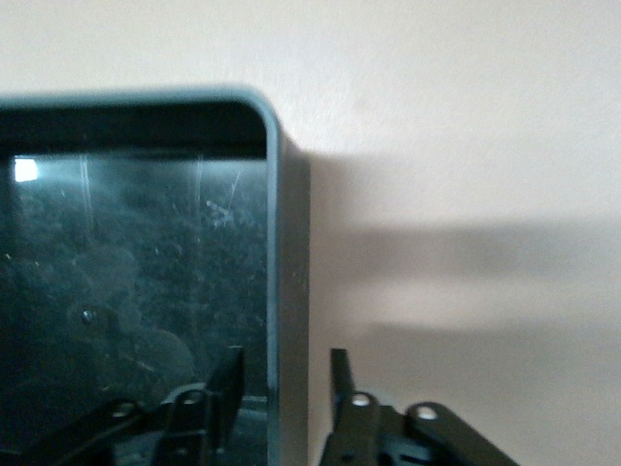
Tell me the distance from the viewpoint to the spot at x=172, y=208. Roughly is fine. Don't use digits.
two hundred twenty-five millimetres
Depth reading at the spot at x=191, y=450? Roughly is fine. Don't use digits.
eighty-six millimetres
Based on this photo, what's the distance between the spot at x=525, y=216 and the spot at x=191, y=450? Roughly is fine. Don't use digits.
one hundred ninety-four millimetres
